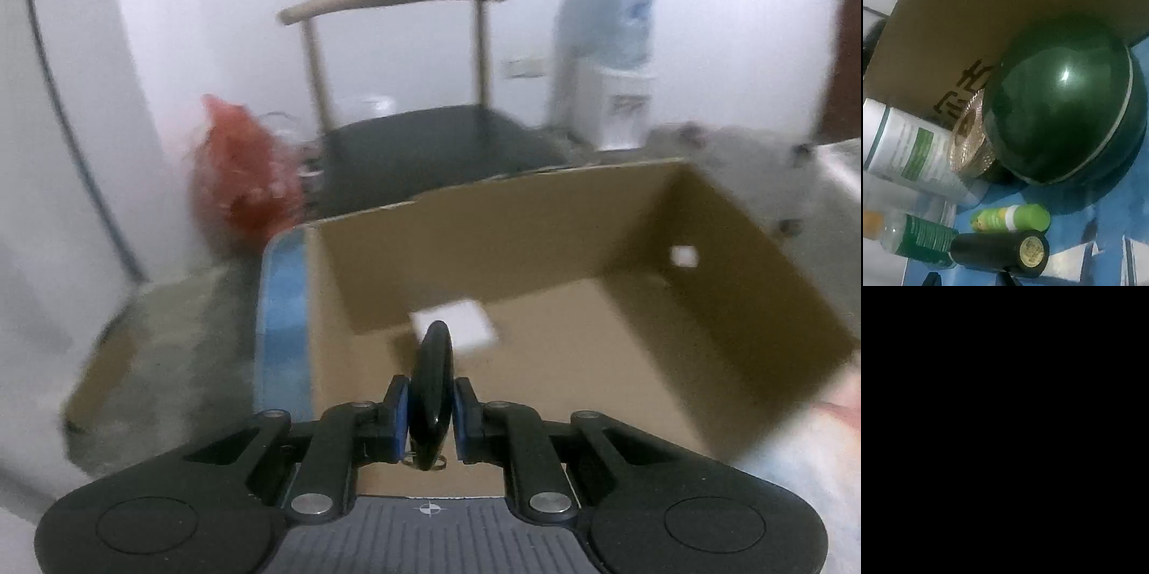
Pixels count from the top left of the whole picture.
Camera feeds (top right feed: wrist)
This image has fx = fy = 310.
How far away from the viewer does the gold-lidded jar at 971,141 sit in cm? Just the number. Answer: 17.3
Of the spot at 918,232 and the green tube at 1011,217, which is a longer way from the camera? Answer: spot at 918,232
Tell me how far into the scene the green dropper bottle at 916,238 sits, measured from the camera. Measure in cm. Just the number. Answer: 20.3
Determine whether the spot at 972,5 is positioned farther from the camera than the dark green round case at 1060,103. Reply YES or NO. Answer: YES.
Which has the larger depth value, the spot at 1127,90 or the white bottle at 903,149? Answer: white bottle at 903,149
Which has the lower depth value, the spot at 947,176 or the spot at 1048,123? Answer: spot at 1048,123
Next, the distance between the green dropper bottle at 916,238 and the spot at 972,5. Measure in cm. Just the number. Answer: 15.3
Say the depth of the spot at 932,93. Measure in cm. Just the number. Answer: 20.3
